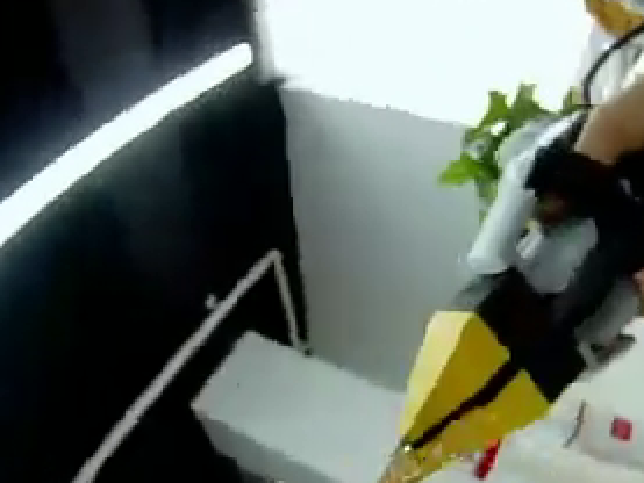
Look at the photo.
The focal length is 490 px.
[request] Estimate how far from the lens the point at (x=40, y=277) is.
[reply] 2.08 metres or so.
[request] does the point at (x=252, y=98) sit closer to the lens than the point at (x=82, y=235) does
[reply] no
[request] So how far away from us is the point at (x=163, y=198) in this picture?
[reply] 2.68 metres from the camera.
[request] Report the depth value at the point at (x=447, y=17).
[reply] Around 2.20 metres.
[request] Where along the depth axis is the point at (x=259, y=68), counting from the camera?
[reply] 2.95 metres, roughly.
